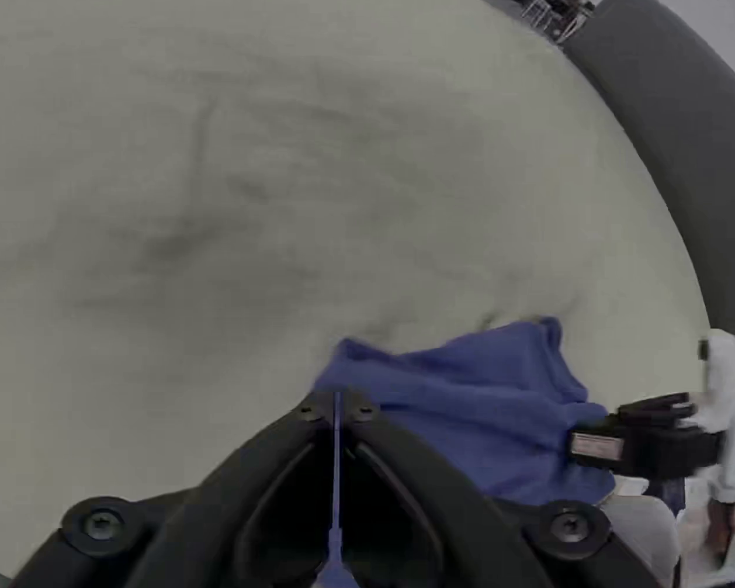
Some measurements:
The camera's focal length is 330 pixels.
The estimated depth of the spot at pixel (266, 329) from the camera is 218 mm.
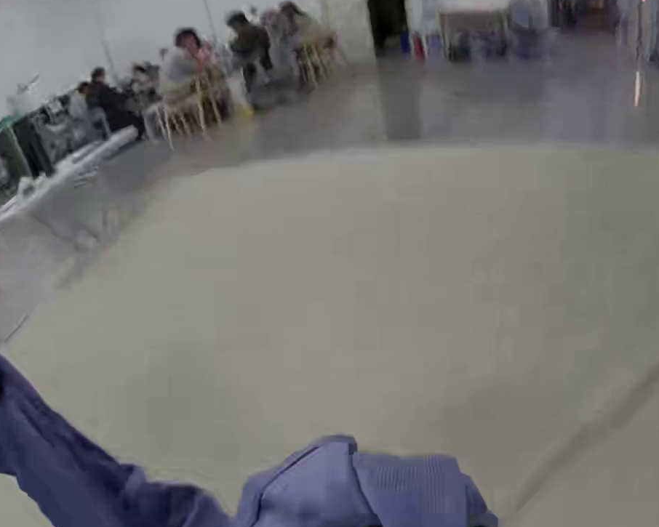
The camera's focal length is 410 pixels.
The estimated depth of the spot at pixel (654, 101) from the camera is 3188 mm.
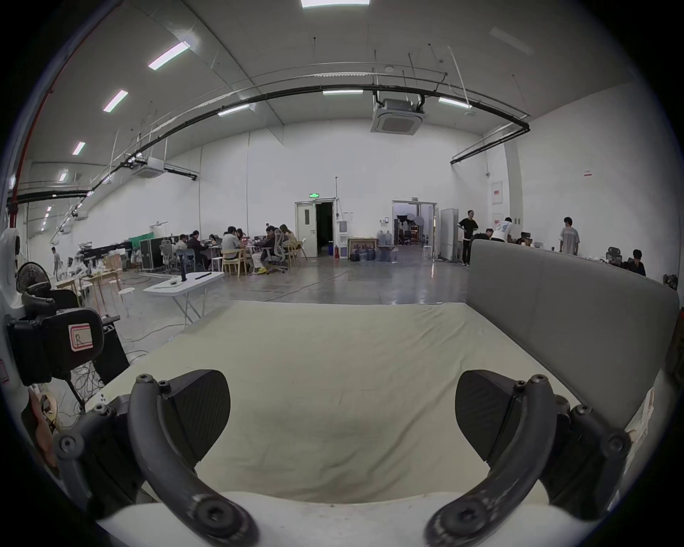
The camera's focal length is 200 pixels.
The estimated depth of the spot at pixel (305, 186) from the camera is 6798 mm.
